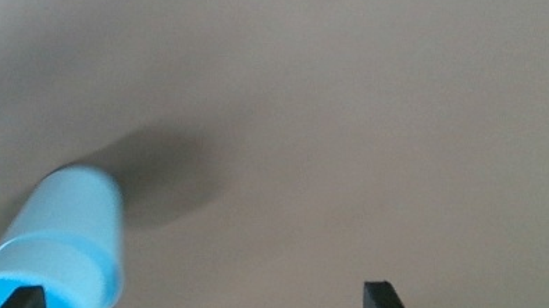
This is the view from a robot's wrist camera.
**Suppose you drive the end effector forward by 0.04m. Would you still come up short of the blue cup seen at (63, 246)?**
yes

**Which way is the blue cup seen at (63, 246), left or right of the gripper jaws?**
left

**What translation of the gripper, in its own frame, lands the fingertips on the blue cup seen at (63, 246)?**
0.076m to the left / 0.025m down / 0.096m forward

